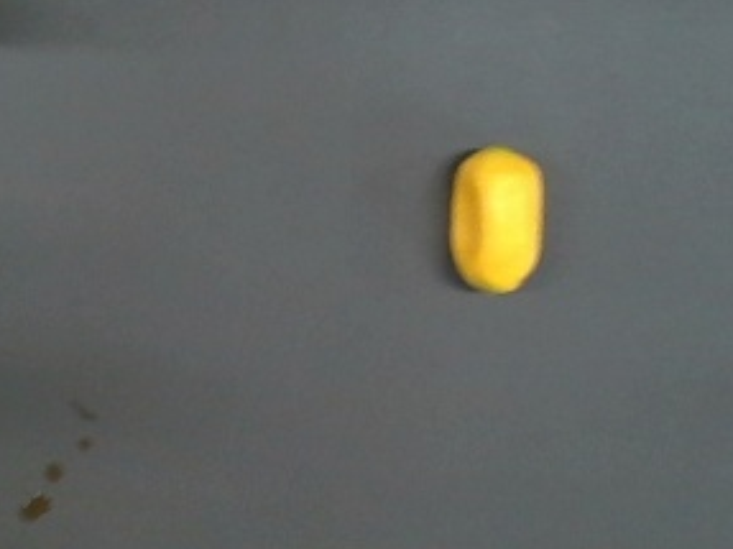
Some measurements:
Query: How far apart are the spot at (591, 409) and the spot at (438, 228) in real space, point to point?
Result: Going straight from the spot at (591, 409) to the spot at (438, 228) covers 15.5 centimetres.
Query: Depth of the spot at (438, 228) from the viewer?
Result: The spot at (438, 228) sits 58.8 centimetres from the camera.
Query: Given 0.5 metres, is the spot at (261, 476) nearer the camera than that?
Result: no
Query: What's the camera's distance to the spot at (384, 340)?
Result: Along the camera's viewing axis, the spot at (384, 340) is 60.1 centimetres out.
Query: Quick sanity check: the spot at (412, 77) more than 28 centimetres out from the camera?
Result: yes
